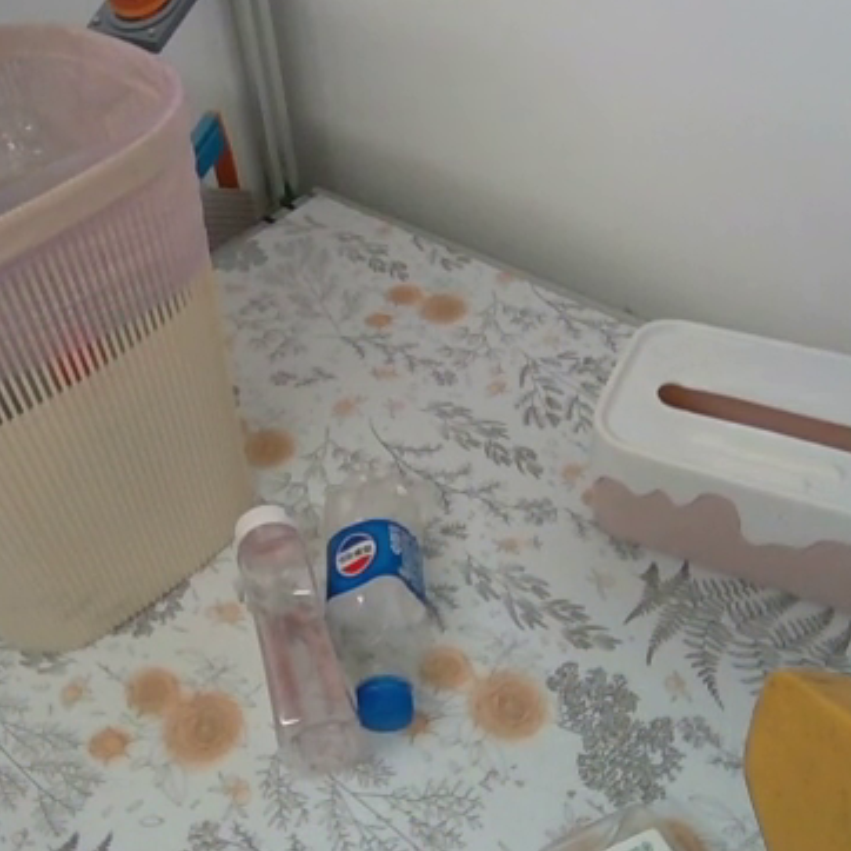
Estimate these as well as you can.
<question>Please work out how wide the blue-capped Pepsi bottle at pixel column 372, row 513 is. Tell me briefly.</question>
<answer>5.7cm</answer>
<question>What is the distance between the camera and the blue-capped Pepsi bottle at pixel column 372, row 513? Tell me briefly.</question>
<answer>It's about 56.4cm away.</answer>
